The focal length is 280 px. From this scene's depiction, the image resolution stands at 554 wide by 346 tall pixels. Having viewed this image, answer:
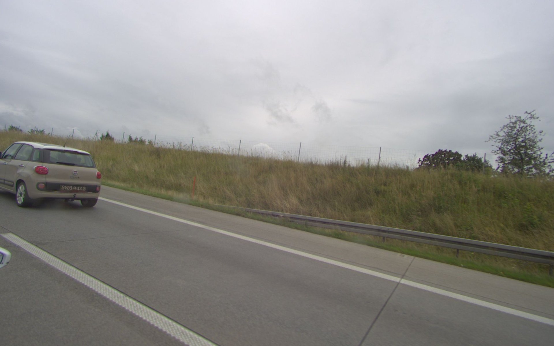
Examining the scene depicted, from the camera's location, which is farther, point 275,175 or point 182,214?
point 275,175

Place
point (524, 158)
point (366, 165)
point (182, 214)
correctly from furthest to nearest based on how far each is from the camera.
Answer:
point (524, 158) > point (366, 165) > point (182, 214)

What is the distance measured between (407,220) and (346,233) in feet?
15.2

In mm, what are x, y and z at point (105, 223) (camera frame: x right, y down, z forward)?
(-4039, 963, 6659)

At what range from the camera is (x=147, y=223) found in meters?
7.22

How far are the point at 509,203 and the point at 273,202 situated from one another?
10.5 meters

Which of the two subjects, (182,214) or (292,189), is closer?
(182,214)

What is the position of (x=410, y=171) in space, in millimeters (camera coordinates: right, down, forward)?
(7289, -499, 15695)

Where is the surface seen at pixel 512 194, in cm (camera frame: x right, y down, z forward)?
(1009, 57, 1225)

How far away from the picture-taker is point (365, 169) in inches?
619

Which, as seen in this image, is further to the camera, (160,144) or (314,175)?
(160,144)

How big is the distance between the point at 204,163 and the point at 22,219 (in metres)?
15.9

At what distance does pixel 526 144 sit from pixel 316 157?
2843 cm

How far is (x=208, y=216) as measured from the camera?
988 centimetres

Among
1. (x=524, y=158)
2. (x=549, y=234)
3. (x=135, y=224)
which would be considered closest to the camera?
(x=135, y=224)

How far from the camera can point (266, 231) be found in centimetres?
844

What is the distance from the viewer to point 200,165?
69.8 feet

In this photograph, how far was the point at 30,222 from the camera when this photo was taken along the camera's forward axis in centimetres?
585

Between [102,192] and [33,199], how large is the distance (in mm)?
1590

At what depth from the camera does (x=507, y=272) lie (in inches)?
271

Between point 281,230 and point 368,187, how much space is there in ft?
25.4

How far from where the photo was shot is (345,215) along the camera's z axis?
13227 millimetres

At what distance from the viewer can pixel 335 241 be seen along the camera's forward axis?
27.1 feet
